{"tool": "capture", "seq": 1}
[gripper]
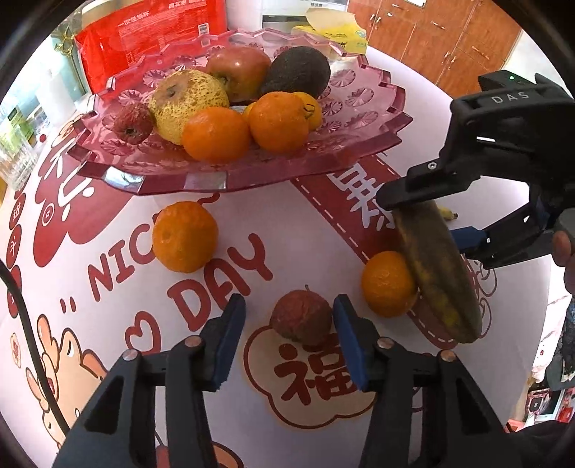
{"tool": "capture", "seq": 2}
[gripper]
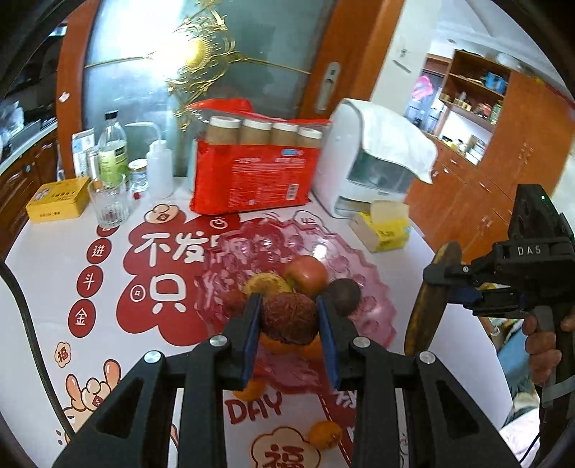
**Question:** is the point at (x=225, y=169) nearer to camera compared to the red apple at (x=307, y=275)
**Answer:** Nope

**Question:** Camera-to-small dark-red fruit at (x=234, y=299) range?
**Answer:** 9.9 inches

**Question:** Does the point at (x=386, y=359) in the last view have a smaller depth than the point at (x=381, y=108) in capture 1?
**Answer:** Yep

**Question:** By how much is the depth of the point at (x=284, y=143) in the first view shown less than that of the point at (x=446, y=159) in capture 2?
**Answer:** 53.1 inches

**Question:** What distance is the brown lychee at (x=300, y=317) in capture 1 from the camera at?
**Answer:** 4.0 inches

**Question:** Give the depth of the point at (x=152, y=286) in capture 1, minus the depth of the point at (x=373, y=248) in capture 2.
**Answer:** -14.1 inches

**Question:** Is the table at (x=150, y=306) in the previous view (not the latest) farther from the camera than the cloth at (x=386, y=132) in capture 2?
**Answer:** Nope

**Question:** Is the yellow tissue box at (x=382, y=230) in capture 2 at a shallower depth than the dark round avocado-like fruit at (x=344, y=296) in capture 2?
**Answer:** Nope

